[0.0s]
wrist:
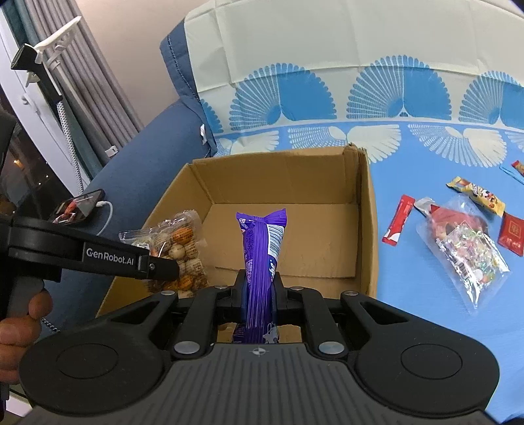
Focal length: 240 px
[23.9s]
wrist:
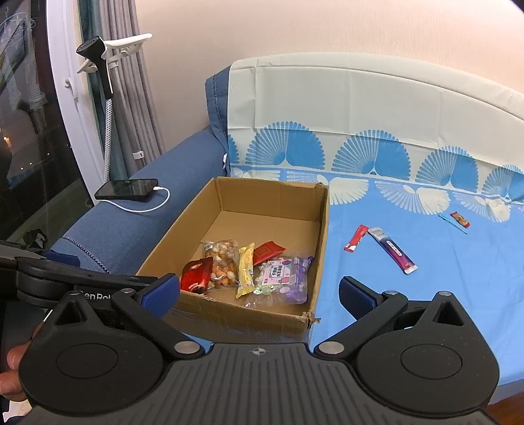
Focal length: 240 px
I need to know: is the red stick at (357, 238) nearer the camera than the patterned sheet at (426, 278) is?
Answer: No
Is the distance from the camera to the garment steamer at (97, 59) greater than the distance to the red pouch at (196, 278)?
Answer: Yes
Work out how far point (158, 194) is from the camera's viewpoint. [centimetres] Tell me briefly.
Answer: Somewhere near 52.7 cm.
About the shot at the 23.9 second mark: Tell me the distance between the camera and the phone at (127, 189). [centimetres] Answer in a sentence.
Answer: It's about 50.8 cm away.
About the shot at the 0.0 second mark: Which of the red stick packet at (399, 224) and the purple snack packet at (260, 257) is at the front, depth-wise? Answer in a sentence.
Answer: That would be the purple snack packet.
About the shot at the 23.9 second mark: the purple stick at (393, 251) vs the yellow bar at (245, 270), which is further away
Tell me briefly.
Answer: The purple stick, I'd say.
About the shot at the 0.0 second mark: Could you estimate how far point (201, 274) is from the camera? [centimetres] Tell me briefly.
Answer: Around 23.4 cm.
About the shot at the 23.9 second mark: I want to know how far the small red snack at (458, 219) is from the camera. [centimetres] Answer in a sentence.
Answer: It's about 54.5 cm away.
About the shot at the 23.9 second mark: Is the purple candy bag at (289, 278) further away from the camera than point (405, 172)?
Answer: No
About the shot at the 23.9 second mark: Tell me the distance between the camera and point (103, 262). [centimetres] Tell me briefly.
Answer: Depth: 37.7 cm.
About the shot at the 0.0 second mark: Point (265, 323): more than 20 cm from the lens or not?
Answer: No
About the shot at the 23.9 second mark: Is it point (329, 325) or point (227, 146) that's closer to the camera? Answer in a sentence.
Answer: Point (329, 325) is closer to the camera.
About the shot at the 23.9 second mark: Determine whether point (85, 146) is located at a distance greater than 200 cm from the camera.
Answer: No
